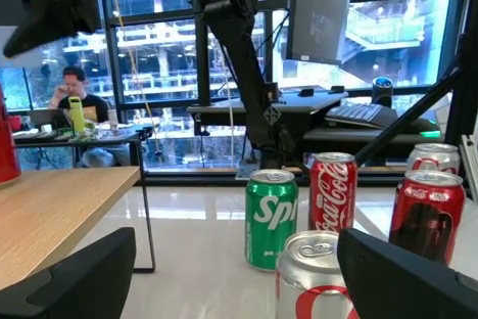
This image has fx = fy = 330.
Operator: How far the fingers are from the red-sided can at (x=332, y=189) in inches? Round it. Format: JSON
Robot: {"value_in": 16}
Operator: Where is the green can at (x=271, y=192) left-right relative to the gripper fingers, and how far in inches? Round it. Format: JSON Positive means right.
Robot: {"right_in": 3}
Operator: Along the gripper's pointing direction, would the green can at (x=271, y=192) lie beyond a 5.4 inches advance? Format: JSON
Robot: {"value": true}
